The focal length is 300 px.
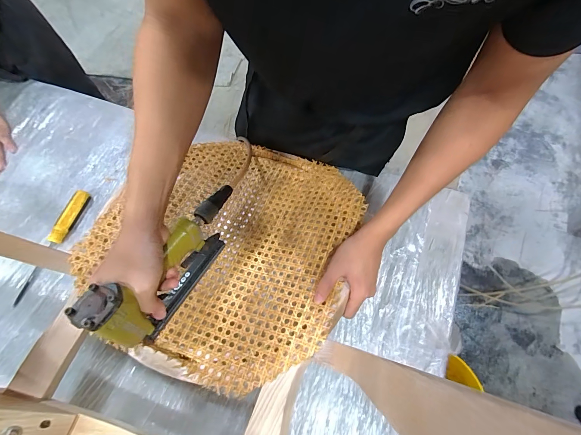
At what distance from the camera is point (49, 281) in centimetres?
61.5

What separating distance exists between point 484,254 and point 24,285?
153.2 centimetres

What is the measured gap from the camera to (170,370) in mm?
438

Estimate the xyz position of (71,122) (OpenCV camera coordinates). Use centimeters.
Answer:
(-52.7, -23.0, 76.9)

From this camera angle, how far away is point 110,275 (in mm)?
370

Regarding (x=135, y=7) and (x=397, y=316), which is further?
(x=135, y=7)

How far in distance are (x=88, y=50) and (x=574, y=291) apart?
2.886 m

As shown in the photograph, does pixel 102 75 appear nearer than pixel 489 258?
No

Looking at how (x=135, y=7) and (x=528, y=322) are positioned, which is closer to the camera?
(x=528, y=322)

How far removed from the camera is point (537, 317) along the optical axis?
3.848ft

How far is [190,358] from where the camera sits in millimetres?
445

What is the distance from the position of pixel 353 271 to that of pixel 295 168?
0.280 metres

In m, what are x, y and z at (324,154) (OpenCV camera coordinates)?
(0.065, -0.116, 0.546)

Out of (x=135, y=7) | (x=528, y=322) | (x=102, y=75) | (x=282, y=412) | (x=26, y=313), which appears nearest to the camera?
(x=282, y=412)

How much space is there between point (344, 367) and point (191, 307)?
267 millimetres

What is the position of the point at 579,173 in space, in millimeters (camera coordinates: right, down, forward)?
(1453, -221, 1389)

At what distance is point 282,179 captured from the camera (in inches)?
24.35

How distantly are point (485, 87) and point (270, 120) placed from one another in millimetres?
347

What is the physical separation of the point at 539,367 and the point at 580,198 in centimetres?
82.5

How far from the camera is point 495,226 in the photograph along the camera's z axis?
1312 mm

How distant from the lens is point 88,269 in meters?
0.489

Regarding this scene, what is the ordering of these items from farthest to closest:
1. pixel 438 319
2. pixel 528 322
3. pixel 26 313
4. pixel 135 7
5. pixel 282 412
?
pixel 135 7 → pixel 528 322 → pixel 26 313 → pixel 438 319 → pixel 282 412

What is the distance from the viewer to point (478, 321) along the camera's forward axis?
116.7cm
